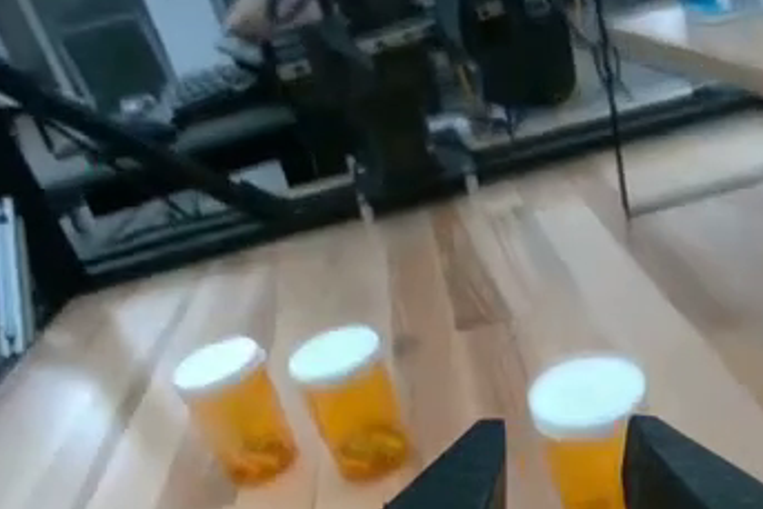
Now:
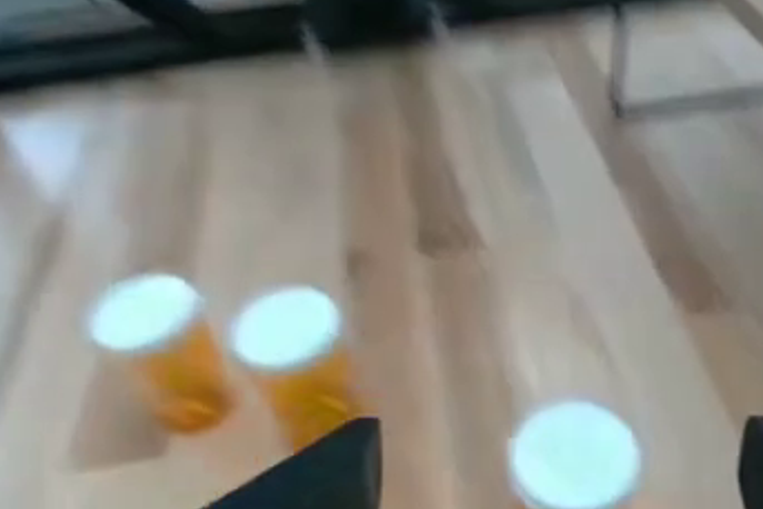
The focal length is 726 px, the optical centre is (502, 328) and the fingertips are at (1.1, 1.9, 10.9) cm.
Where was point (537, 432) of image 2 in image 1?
[551, 382]
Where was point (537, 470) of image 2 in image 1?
[552, 406]
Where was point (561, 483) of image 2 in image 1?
[574, 411]
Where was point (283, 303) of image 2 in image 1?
[336, 337]
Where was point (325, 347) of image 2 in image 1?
[376, 366]
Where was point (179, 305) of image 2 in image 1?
[248, 356]
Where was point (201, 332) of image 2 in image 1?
[267, 384]
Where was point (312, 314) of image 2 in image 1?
[363, 339]
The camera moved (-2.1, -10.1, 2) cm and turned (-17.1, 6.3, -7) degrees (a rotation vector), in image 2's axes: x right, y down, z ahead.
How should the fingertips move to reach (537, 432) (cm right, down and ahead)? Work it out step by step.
Match in image 1: (551, 382)
Lens distortion: small
Corrected for the turn = (551, 382) rotated by (17.1, -6.3, 7) degrees = (477, 164)
Parallax in y = 164 - 432 = -268 px
Pixels from centre = 164 - 328 = -164 px
Depth = (focal length · move down - pixels from centre · move ahead) / parallax = (726 · (-10.1) - (-164) · 2) / (-268) = (-7332.6 - (-328)) / (-268) = -7004.6 / (-268) = 26.1 cm
Right of the camera = (x - centre x) · depth / focal length = (537 - 502) · 26.1 / 726 = 1.3 cm
Down from the camera = (y - centre y) · depth / focal length = (432 - 328) · 26.1 / 726 = 3.7 cm
From the fingertips = (right, down, depth) - fingertips = (1.3, 3.7, 26.1) - (1.1, 1.9, 10.9) = (0.2, 1.8, 15.2) cm
If I closed now, would that point be between the fingertips? no
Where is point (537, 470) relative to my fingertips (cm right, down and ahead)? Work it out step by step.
Match in image 1: (552, 406)
Lens distortion: small
Corrected for the turn = (552, 406) rotated by (17.1, -6.3, 7) degrees = (475, 188)
Parallax in y = 188 - 470 = -282 px
Pixels from centre = 188 - 328 = -140 px
Depth = (focal length · move down - pixels from centre · move ahead) / parallax = (726 · (-10.1) - (-140) · 2) / (-282) = (-7332.6 - (-280)) / (-282) = -7052.6 / (-282) = 25.0 cm
Right of the camera = (x - centre x) · depth / focal length = (537 - 502) · 25.0 / 726 = 1.2 cm
Down from the camera = (y - centre y) · depth / focal length = (470 - 328) · 25.0 / 726 = 4.9 cm
From the fingertips = (right, down, depth) - fingertips = (1.2, 4.9, 25.0) - (1.1, 1.9, 10.9) = (0.1, 3.0, 14.1) cm
If I closed now, would that point be between the fingertips? no
